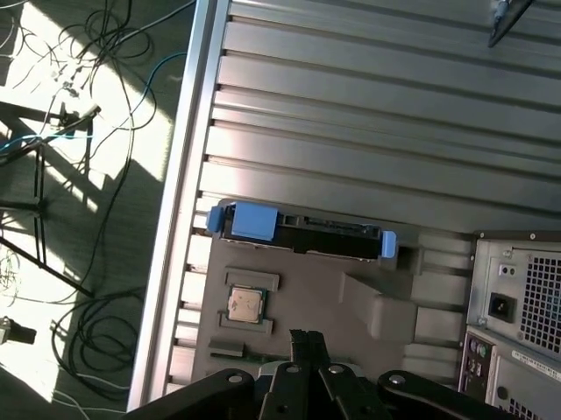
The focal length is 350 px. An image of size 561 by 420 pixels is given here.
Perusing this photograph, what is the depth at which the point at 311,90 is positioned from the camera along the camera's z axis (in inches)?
15.07

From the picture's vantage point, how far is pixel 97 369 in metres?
1.18

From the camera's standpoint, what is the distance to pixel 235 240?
219 millimetres

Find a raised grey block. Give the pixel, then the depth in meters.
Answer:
[381, 306], 0.230 meters

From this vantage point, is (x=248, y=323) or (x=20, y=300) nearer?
(x=248, y=323)

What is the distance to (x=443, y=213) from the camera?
382 mm

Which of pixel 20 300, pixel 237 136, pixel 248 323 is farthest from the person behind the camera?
pixel 20 300

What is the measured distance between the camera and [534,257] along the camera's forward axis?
12.09 inches

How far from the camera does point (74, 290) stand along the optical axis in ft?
3.89

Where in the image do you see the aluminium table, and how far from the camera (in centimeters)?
[368, 115], 38.4 centimeters

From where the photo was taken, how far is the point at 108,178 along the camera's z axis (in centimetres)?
120.2

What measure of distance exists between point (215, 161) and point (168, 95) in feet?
3.17

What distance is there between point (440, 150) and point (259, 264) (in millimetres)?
236

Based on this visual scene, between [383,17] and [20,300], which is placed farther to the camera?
[20,300]

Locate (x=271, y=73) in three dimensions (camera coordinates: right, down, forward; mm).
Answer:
(-10, -157, 382)

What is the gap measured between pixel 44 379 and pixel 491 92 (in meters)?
1.49

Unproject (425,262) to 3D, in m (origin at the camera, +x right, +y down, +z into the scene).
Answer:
(0.159, 0.052, 0.379)

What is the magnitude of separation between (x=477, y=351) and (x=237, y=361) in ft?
0.79

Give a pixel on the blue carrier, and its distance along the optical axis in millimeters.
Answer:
(255,221), 215 millimeters

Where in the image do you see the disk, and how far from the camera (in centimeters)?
(298, 234), 22.0 centimeters

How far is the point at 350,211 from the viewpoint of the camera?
37.8 cm

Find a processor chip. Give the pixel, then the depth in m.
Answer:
(246,304), 0.351 m

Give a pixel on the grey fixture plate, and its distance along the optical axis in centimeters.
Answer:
[307,272], 36.6 centimeters
